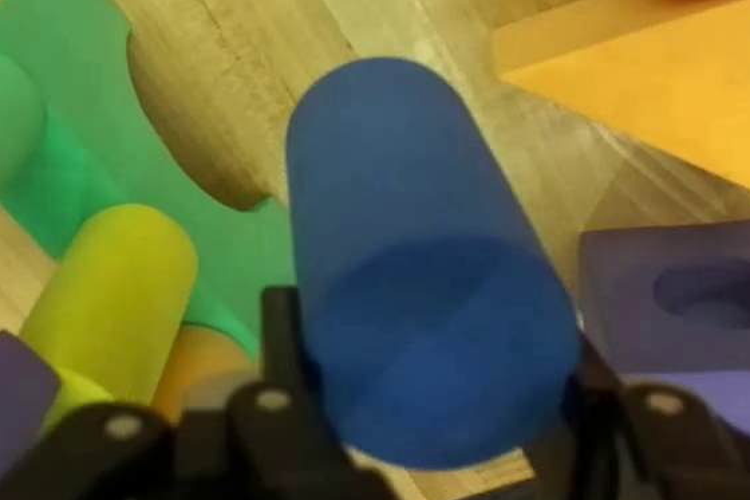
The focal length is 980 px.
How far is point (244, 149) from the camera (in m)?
0.355
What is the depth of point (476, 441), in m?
0.144
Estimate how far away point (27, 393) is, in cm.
20.8
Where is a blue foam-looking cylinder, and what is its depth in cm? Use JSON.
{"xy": [431, 294], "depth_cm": 13.8}
